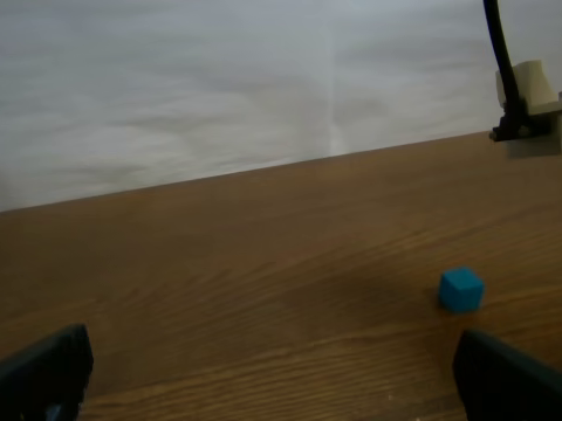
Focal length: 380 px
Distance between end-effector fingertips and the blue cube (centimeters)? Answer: That's about 28.4 cm.
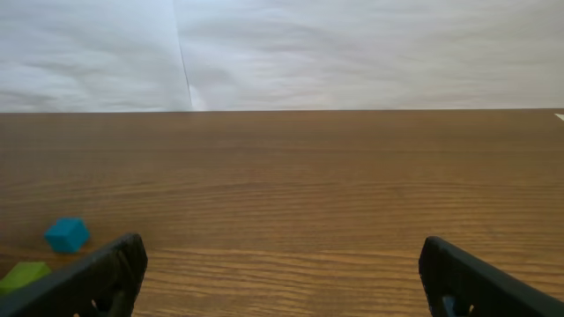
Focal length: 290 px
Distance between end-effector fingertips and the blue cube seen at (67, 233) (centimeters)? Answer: That's about 31.6 cm.
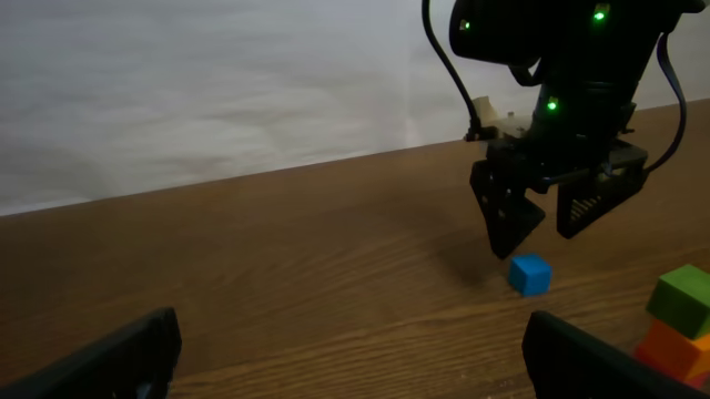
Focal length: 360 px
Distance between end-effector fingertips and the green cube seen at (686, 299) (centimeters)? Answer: That's about 23.1 cm.
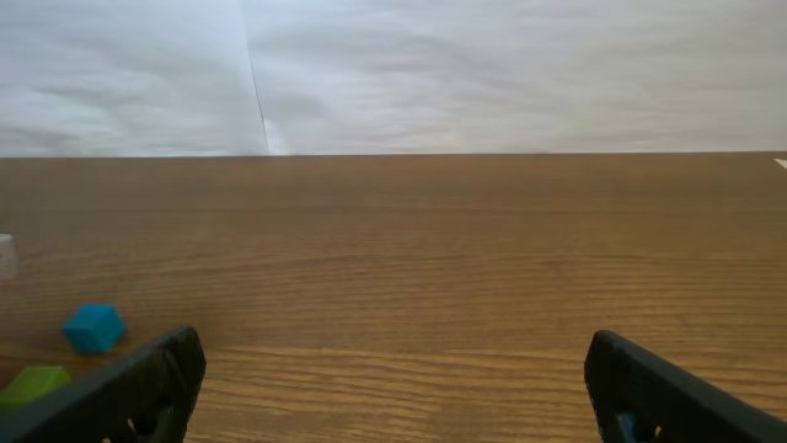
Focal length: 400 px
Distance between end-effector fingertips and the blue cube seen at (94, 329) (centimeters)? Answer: That's about 31.6 cm.
